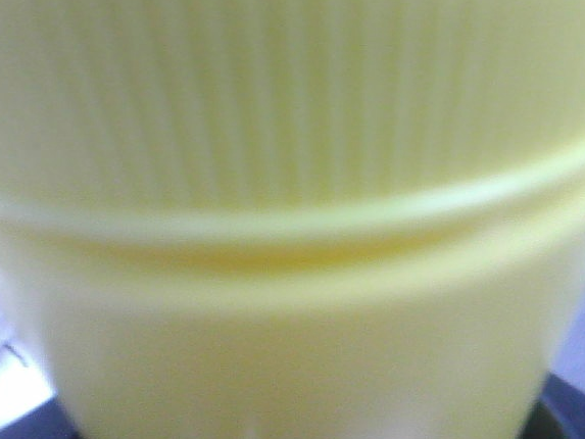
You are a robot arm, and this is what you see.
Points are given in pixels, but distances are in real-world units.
[request] What's the as-the-crow-flies distance from the spot at pixel (536,159) to the spot at pixel (213,228)?
[reply] About 10 cm, straight-line.
[request] What's the depth to the spot at pixel (491,421)?
[reply] Around 7 cm.
[request] Using depth, how far is the spot at pixel (409,92) from the spot at pixel (490,434)?
[reply] I'd say 9 cm.
[request] Please tell me the depth of the spot at pixel (213,228) as seen from the camera.
[reply] That's 13 cm.
[request] Is the spot at pixel (536,159) more distant from the camera than 6.8 cm?
[reply] Yes.
